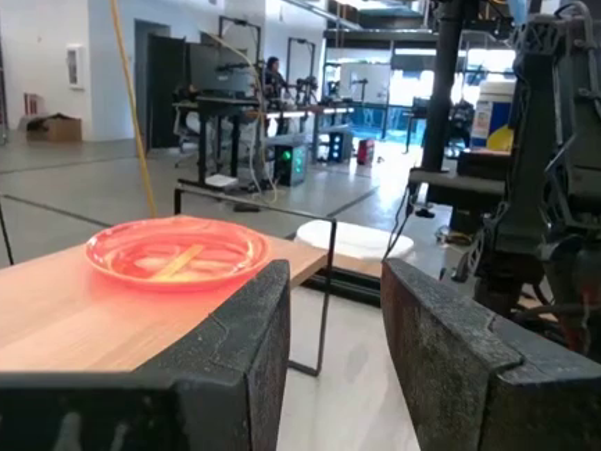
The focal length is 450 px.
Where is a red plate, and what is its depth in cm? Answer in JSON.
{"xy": [178, 254], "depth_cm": 41.8}
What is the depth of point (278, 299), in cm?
8.3
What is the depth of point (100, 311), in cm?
30.8
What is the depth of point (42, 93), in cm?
562.8
